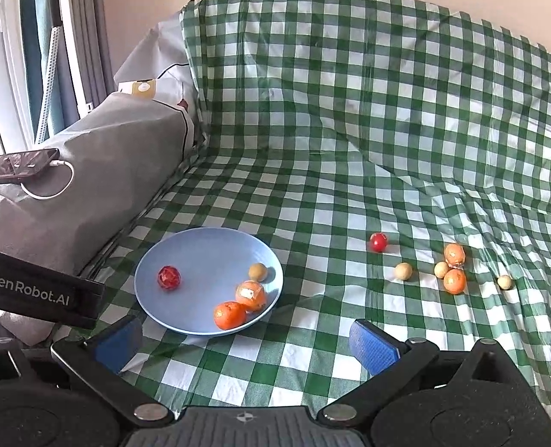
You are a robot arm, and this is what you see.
So how far away from us is pixel (17,53) in this picture (centimeters)? 69.2 centimeters
If you measured from the camera, would pixel (363,123) or pixel (145,189) be closer? Pixel (145,189)
Please report how much more distance separates the camera from pixel (18,50) than from pixel (400,238). Measure in centimeters. 15.6 centimeters
If I drew a straight line from pixel (145,189) to pixel (363,123), how long would it be (centimeters)? 48.9 centimeters
